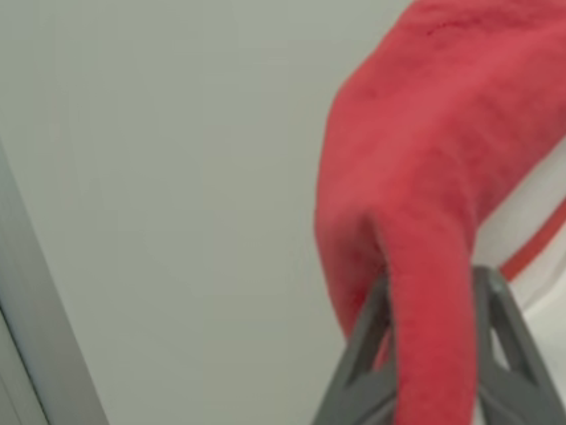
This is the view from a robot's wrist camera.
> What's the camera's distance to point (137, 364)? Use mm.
505 mm.
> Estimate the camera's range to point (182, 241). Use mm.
521 mm.
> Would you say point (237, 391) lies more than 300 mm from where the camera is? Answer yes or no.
Yes.
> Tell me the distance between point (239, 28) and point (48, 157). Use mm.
168 mm.
